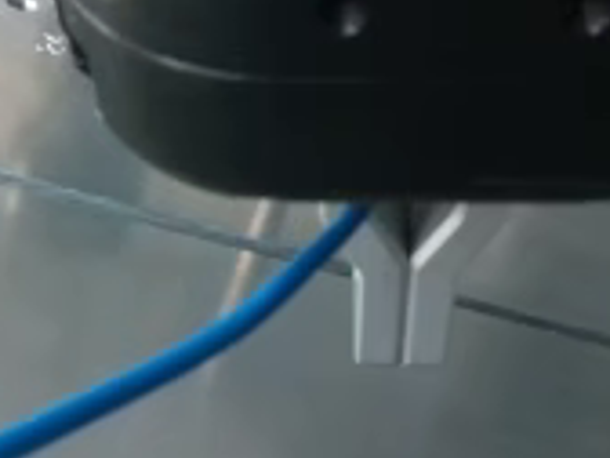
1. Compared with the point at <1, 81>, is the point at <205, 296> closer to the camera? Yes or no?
Yes
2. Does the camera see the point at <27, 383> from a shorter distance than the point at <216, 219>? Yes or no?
Yes
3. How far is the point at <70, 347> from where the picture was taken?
6.5 inches
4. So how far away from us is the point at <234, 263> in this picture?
7.7 inches
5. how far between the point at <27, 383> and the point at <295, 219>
2.9 inches
